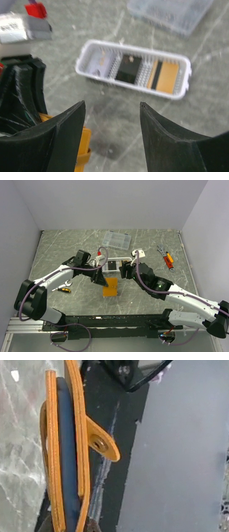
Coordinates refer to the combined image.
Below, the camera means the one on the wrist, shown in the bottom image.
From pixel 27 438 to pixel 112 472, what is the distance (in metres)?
0.135

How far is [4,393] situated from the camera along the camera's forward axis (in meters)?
0.311

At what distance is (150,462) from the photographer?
51.9cm

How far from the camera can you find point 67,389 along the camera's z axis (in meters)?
0.125

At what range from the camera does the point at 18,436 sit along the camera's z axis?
1.046 ft

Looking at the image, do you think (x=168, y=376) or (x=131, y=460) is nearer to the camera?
(x=131, y=460)

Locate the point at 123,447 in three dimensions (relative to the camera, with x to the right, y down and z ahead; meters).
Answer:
(0.010, 0.002, 0.459)

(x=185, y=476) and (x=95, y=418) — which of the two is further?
(x=185, y=476)

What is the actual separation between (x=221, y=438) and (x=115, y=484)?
1.494 ft

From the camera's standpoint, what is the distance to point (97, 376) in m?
0.427

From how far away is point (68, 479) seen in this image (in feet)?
0.358

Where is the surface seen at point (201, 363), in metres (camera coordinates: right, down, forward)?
(0.167, -0.159, 0.737)

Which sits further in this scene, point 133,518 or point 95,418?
point 133,518

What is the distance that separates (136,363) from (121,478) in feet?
0.503

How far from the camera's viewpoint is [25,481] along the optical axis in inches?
12.66

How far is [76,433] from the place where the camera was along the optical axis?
11.5 centimetres

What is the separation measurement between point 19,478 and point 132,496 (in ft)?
0.628
